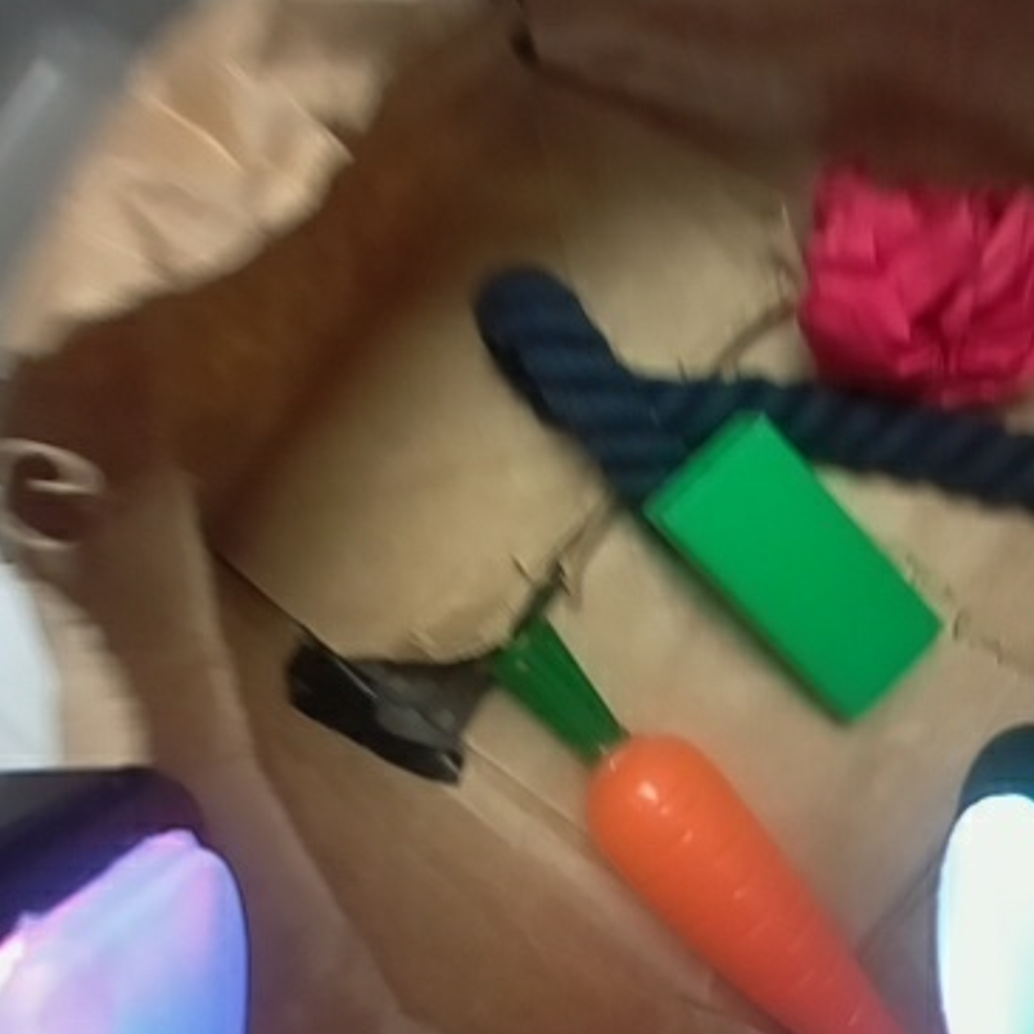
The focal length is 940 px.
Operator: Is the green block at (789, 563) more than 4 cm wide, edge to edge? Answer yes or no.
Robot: no
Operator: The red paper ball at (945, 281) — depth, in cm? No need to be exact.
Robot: That's 17 cm.
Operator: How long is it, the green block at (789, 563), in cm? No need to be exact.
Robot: I'd put the green block at (789, 563) at 6 cm.
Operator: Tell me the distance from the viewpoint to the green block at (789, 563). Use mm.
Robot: Roughly 182 mm.
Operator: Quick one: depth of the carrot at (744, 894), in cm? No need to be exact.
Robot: I'd say 18 cm.
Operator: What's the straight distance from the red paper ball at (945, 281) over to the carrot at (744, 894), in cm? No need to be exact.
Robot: The distance is about 12 cm.
